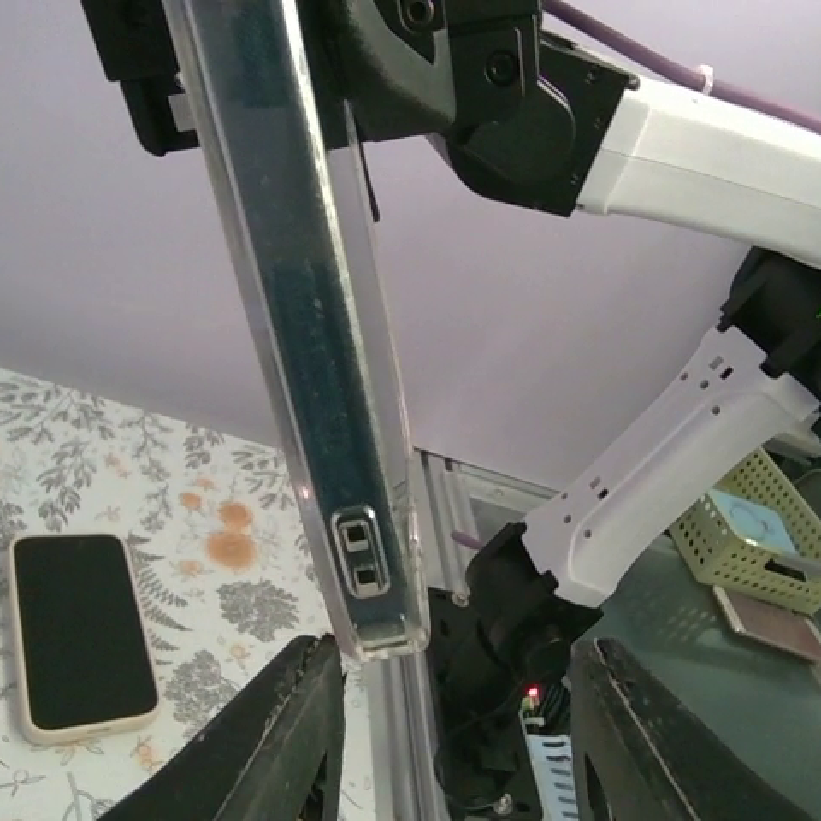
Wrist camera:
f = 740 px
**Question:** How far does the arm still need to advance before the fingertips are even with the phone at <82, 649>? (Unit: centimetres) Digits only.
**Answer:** 27.1

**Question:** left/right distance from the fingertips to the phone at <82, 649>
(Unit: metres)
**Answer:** left: 0.228

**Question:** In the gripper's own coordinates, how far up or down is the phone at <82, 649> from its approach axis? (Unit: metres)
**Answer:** down: 0.252

